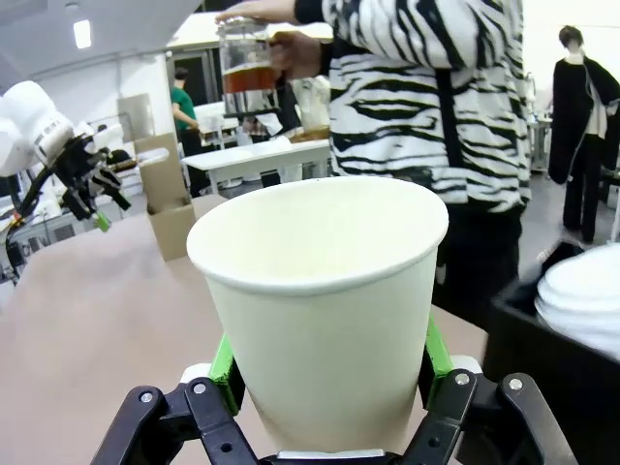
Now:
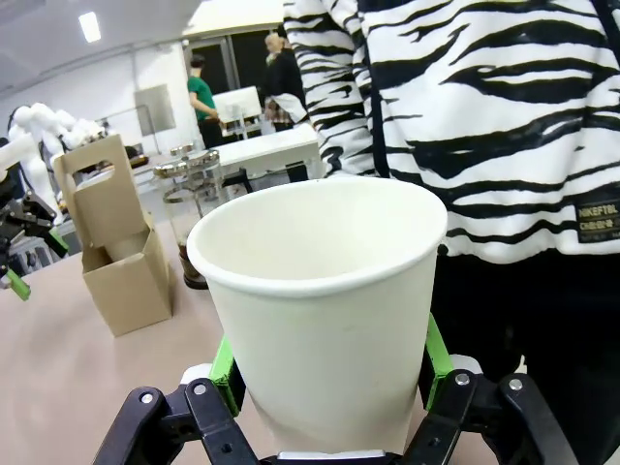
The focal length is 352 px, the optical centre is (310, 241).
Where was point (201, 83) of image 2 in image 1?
[183, 95]
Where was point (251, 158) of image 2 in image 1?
[231, 164]
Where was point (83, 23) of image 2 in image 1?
[76, 30]
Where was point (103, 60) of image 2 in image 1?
[89, 66]
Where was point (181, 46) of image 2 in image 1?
[164, 57]
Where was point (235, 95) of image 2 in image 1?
[214, 107]
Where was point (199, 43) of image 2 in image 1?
[181, 55]
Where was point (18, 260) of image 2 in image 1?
[18, 248]
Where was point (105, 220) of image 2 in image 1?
[157, 187]
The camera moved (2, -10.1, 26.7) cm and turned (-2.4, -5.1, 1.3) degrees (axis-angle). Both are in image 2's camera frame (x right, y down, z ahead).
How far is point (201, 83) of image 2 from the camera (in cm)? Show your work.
Match in image 1: (183, 95)
Lens distortion: too large to triangulate
Estimated depth ≈ 372.2 cm
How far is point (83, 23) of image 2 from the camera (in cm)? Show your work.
Match in image 1: (76, 30)
Lens distortion: too large to triangulate
Estimated depth ≈ 288.3 cm
